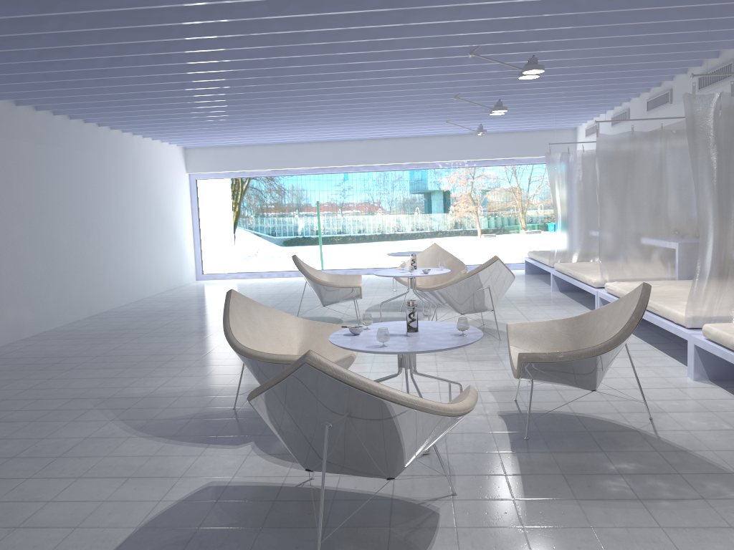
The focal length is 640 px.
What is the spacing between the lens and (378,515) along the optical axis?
99.4 inches

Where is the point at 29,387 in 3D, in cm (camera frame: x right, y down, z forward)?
(-251, 83, 473)

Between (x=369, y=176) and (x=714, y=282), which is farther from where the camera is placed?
(x=369, y=176)

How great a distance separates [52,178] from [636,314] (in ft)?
21.8

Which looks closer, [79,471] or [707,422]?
[79,471]

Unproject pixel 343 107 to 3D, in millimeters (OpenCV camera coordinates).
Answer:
(-288, -2078, 7858)

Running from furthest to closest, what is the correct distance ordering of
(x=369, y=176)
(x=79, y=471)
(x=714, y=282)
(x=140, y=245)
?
(x=369, y=176) → (x=140, y=245) → (x=714, y=282) → (x=79, y=471)

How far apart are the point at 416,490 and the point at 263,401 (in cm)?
86

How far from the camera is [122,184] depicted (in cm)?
914

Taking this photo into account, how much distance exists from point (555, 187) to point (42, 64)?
615cm

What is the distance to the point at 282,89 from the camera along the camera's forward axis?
21.4 ft

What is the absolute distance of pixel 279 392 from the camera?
7.24 feet

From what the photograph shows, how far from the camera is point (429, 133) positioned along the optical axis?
10.9 meters

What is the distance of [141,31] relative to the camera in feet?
14.7

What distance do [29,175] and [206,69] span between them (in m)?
2.80

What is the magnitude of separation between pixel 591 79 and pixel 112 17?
15.5ft

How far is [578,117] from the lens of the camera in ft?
31.7

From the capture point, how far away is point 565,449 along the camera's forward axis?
3118mm

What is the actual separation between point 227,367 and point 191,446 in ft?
5.64

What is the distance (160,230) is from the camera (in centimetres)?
1043

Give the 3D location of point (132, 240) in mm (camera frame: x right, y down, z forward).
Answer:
(-3463, -513, 9376)

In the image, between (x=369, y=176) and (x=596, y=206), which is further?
(x=369, y=176)

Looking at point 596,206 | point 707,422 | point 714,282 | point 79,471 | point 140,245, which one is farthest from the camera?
point 140,245
